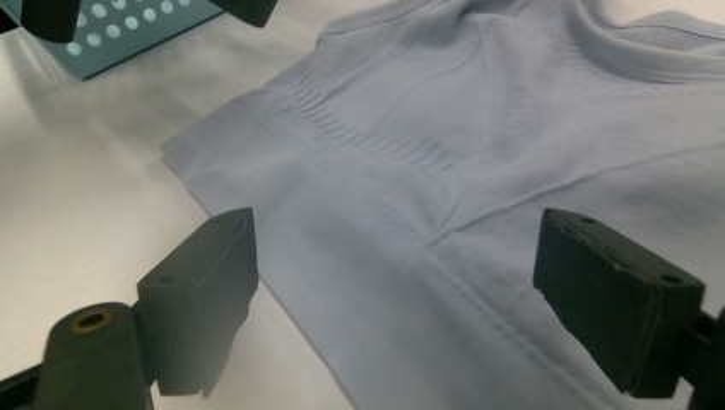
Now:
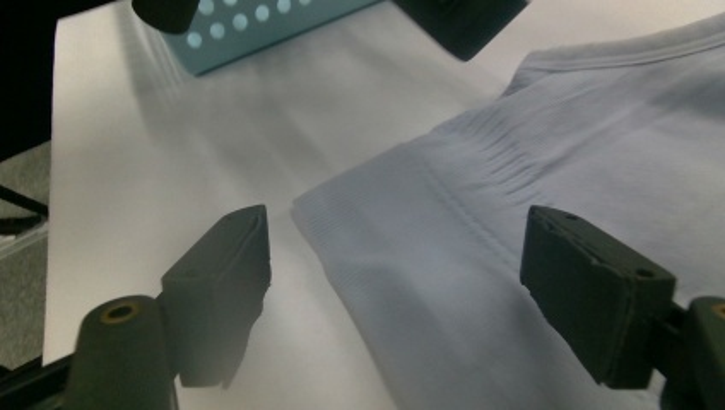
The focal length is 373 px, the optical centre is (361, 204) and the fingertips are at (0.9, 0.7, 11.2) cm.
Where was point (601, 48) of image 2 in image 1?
[365, 13]
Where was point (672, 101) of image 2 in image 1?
[411, 40]
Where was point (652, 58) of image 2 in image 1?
[395, 14]
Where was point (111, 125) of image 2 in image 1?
[8, 127]
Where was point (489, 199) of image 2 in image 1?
[292, 117]
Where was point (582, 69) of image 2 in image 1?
[356, 28]
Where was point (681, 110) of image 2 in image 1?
[417, 44]
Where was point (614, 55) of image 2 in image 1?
[373, 16]
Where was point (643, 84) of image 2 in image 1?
[394, 32]
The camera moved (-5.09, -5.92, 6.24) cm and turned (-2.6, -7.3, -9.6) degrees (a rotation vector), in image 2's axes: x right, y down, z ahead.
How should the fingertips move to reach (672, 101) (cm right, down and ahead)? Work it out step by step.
Same point in image 1: (411, 40)
Lens distortion: small
Without the rotation = (411, 40) rotated by (2.6, 7.3, 9.6) degrees = (492, 29)
Shift in x = 492 - 672 = -180 px
Pixels from centre = 492 - 361 = 131 px
Depth = (focal length × move right - pixels from centre × move ahead) / shift = (373 × (-5.09) - 131 × 6.24) / (-180) = (-1898.57 - 817.44) / (-180) = -2716.01 / (-180) = 15.1 cm
Right of the camera = (x - centre x) × depth / focal length = (672 - 361) × 15.1 / 373 = 12.6 cm
Down from the camera = (y - centre y) × depth / focal length = (101 - 204) × 15.1 / 373 = -4.2 cm
From the fingertips = (right, down, depth) - fingertips = (12.6, -4.2, 15.1) - (0.9, 0.7, 11.2) = (11.7, -4.9, 3.9) cm
Would the fingertips close on that exact spot? no
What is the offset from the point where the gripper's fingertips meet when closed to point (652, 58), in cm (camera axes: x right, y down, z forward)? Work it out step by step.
Same point in image 1: (395, 14)
Lens distortion: small
Without the rotation = (395, 14) rotated by (2.6, 7.3, 9.6) degrees = (480, 0)
Shift in x = 480 - 652 = -172 px
Pixels from centre = 480 - 361 = 119 px
Depth = (focal length × move right - pixels from centre × move ahead) / shift = (373 × (-5.09) - 119 × 6.24) / (-172) = (-1898.57 - 742.56) / (-172) = -2641.13 / (-172) = 15.4 cm
Right of the camera ≈ 12.2 cm
Down from the camera ≈ -6.0 cm
From the fingertips = (right, down, depth) - fingertips = (12.2, -6.0, 15.4) - (0.9, 0.7, 11.2) = (11.3, -6.7, 4.2) cm
Would the fingertips close on that exact spot? no
